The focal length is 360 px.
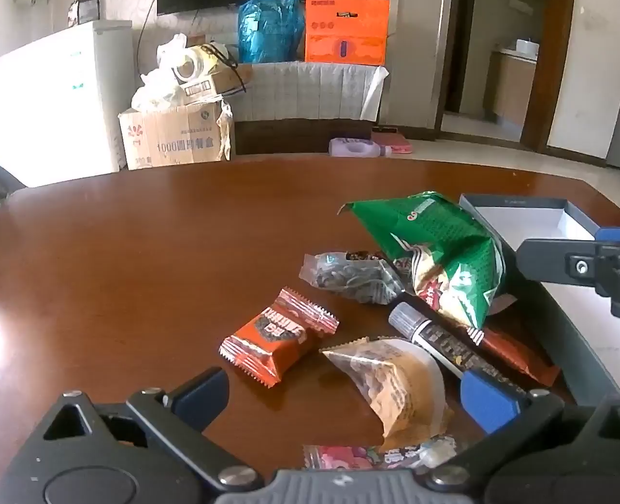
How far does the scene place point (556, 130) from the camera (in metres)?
2.339

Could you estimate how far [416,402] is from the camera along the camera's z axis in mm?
171

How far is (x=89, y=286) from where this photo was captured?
0.310 meters

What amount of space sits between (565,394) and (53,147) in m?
2.193

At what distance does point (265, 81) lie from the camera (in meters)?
1.709

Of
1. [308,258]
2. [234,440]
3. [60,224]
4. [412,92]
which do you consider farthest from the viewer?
[412,92]

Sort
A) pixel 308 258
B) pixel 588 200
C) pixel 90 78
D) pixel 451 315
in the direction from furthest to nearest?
pixel 90 78 → pixel 588 200 → pixel 308 258 → pixel 451 315

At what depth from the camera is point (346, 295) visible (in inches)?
11.07

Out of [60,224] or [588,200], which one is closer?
[60,224]

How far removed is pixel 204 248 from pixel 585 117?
10.837 feet

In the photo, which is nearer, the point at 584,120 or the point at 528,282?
the point at 528,282

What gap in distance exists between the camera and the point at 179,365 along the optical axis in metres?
0.238

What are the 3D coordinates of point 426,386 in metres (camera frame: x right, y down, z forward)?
(0.062, 0.072, 0.176)

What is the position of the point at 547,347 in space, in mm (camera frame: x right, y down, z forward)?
(188, 73, 233)

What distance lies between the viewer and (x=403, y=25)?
6.172 feet

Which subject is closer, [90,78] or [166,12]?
[90,78]

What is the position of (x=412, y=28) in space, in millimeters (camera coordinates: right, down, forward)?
(609, -1436, 1888)

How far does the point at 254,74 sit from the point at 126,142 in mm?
715

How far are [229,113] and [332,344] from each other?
1341 mm

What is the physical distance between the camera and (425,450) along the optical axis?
17.1 cm

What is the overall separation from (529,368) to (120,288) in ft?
1.167

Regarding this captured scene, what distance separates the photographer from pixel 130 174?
54.1 centimetres

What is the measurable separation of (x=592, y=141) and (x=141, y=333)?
11.622ft
